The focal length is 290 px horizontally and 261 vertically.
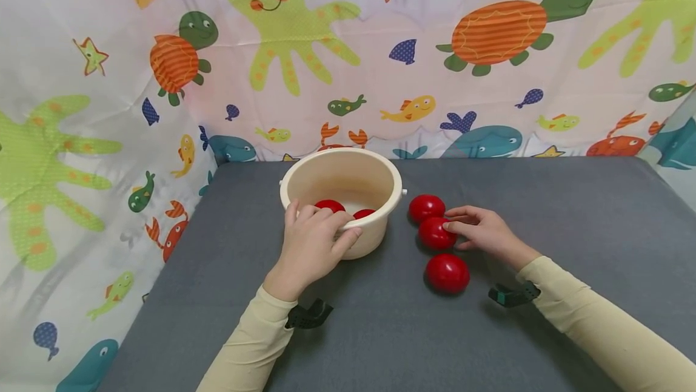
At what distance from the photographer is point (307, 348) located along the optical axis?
447 mm

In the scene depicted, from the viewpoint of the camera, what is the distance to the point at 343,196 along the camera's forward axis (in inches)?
23.34

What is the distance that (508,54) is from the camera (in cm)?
53.6

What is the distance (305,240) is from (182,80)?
0.512 metres

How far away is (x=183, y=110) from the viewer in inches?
23.88

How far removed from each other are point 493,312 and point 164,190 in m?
0.630

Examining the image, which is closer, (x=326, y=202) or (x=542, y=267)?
(x=542, y=267)

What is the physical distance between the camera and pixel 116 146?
44.5 cm

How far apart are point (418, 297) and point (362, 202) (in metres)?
0.225

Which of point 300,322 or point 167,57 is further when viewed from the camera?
point 167,57

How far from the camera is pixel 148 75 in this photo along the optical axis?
0.501 meters

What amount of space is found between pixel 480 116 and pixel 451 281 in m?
0.394

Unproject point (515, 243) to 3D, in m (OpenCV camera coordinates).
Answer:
(0.241, 0.076, 0.431)

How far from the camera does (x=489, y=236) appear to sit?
0.445 m

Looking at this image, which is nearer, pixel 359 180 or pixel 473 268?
pixel 473 268

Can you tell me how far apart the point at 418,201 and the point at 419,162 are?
0.591 feet

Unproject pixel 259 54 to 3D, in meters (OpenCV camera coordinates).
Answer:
(-0.171, -0.303, 0.565)

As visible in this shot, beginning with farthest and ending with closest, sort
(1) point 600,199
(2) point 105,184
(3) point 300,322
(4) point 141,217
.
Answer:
(1) point 600,199
(4) point 141,217
(2) point 105,184
(3) point 300,322

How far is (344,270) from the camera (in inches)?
20.78

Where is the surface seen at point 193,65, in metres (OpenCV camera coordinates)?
(-0.316, -0.297, 0.593)

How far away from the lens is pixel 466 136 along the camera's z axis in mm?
676

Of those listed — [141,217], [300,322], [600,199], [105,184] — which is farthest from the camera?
[600,199]

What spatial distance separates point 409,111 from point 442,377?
528 mm
